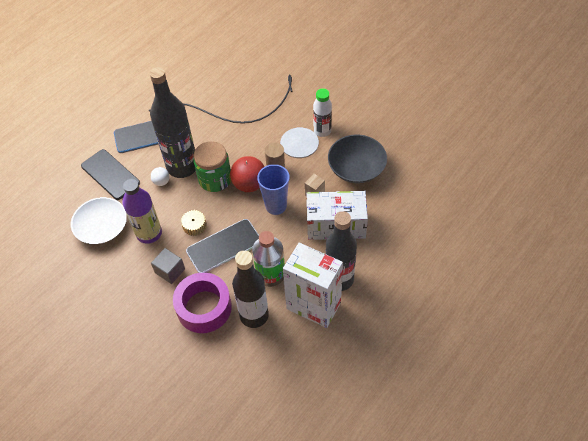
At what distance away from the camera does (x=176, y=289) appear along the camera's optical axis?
55.52 inches

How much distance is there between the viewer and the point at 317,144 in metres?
1.659

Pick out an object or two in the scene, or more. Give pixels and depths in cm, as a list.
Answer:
- jar [212, 166]: 151.8 cm
- block [167, 265]: 144.2 cm

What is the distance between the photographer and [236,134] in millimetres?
1690

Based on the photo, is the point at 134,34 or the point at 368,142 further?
the point at 134,34

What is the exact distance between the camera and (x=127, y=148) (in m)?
1.666

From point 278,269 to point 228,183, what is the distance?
0.283 m

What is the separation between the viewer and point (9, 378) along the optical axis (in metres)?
1.368

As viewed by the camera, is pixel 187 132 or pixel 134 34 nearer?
pixel 187 132

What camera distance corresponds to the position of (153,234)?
4.949 ft

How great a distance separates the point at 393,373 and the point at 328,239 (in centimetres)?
28.6

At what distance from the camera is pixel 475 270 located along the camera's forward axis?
1466mm

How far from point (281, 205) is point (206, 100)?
0.399 metres

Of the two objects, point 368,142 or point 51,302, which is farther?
point 368,142

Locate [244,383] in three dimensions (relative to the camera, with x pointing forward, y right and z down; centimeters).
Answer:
(134.8, -9.6, 31.4)

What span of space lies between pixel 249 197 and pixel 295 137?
0.655ft

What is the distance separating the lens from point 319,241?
151.7cm

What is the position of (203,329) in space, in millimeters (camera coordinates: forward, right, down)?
(1394, -179, 217)
